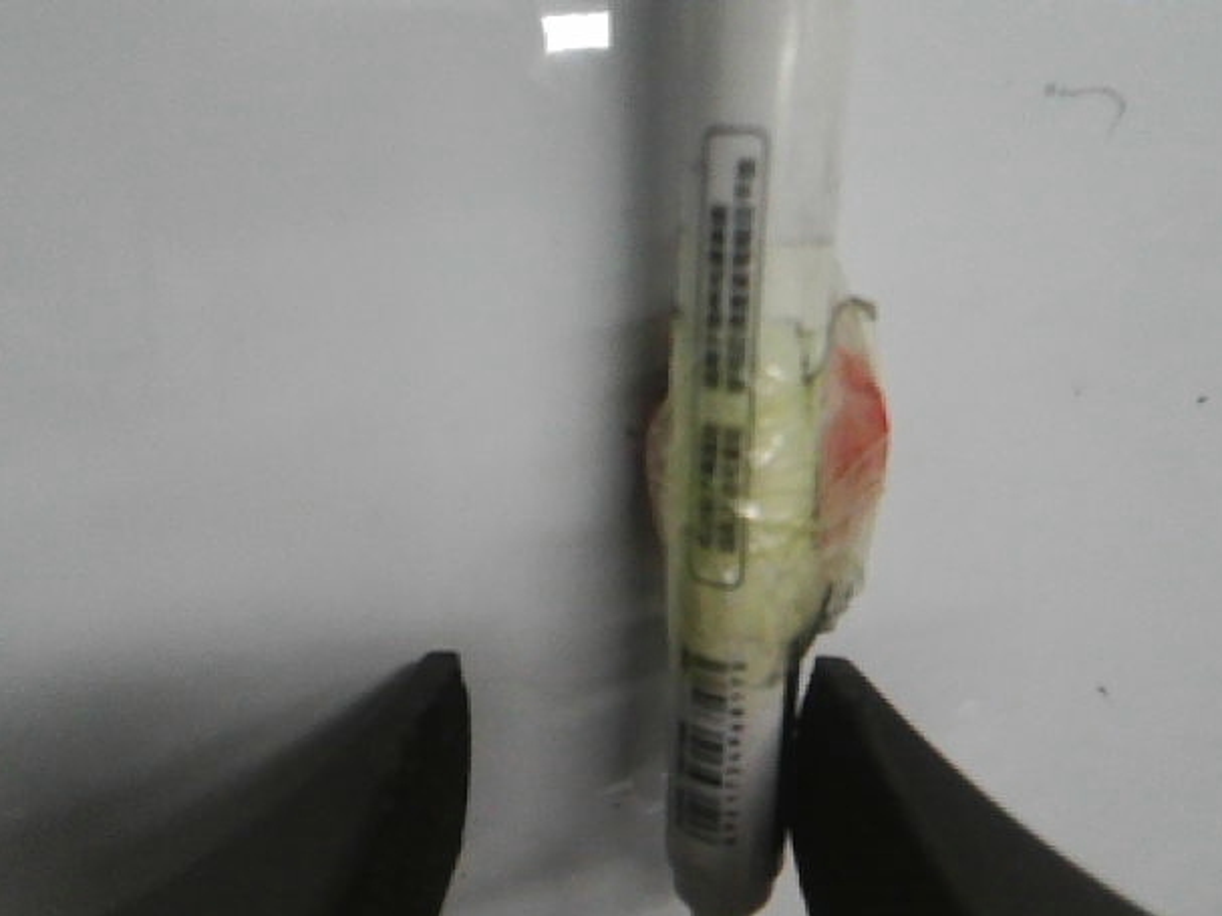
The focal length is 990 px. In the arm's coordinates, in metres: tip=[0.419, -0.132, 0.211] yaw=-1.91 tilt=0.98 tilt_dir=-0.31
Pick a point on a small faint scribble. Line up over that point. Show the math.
Small faint scribble: at (1100, 91)
Going straight down, the gripper lands at: (634, 776)
Gap right in the image ≈ 0.053 m
Gap up in the image ≈ 0.061 m
Image right, in the arm's axes = (cos(yaw), sin(yaw)) = (cos(-1.91), sin(-1.91)) = (-0.333, -0.943)
Image up, in the arm's axes = (-sin(yaw), cos(yaw)) = (0.943, -0.333)
Move = gap right × image right + gap up × image up = 0.053 × (-0.333, -0.943) + 0.061 × (0.943, -0.333) = (0.040, -0.070) m
New position = tip + move = (0.419, -0.132) + (0.040, -0.070) = (0.459, -0.202) m
Length of the move = √(0.040² + (-0.070)²) = 0.081 m
Lined up to begin with (within 0.02 m)? 0.081 ≥ 0.02, so no
